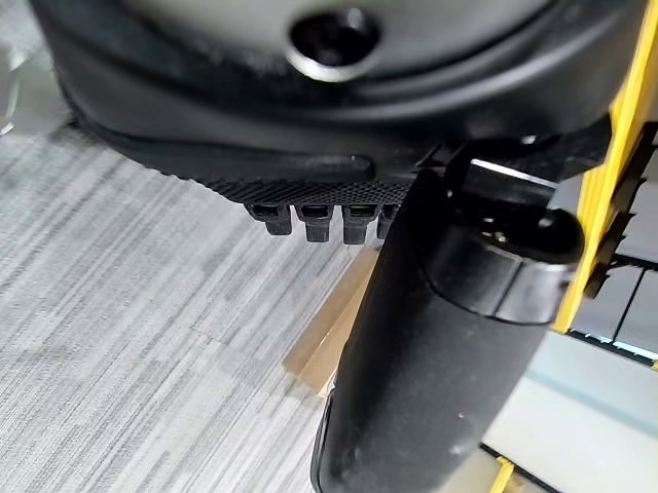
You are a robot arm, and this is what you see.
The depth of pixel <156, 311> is 66.8cm.
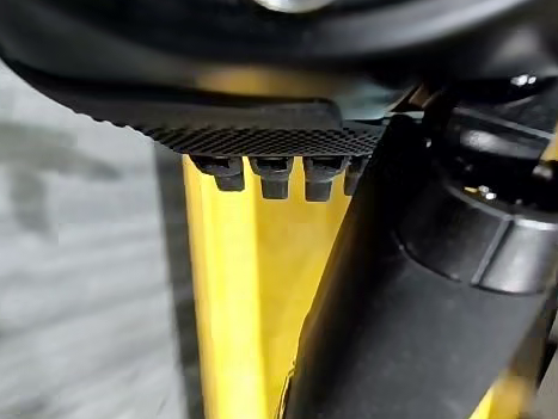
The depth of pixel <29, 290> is 58.2cm.
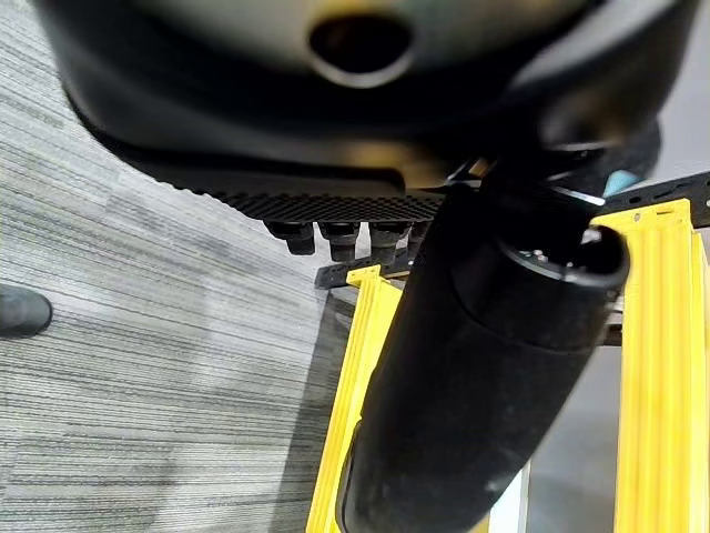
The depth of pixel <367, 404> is 8.5cm.
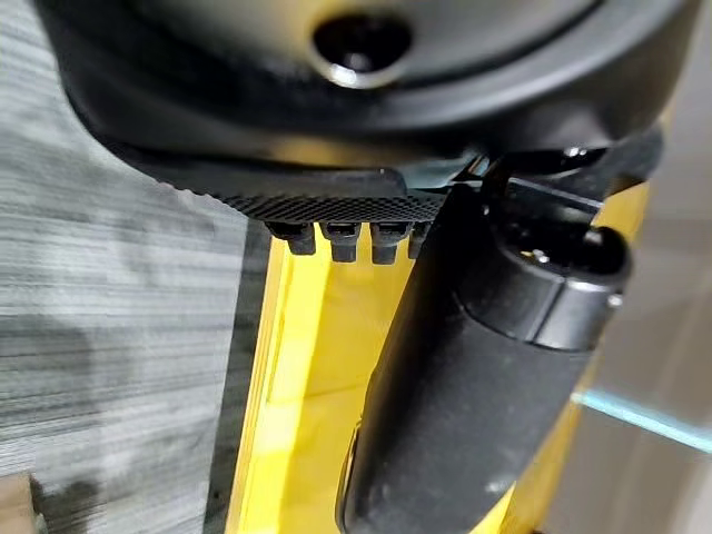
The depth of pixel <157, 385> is 63.7cm.
